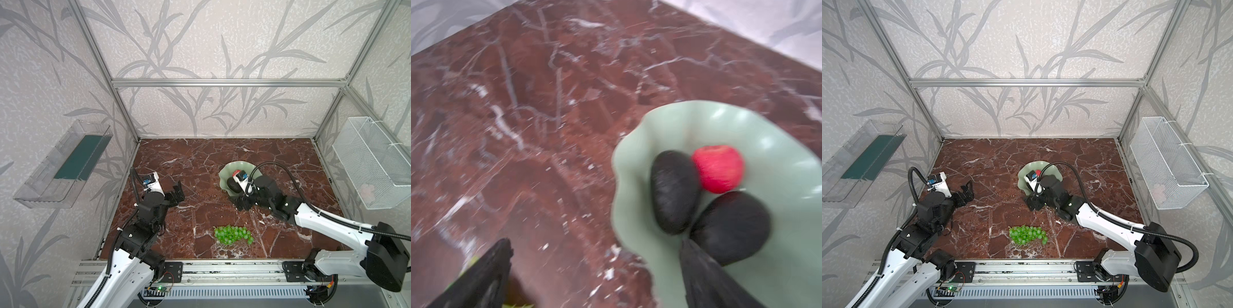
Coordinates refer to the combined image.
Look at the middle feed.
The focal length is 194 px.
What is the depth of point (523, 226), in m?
0.26
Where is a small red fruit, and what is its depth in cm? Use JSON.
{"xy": [718, 168], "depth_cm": 22.1}
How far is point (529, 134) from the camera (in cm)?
32.4
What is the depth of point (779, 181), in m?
0.22
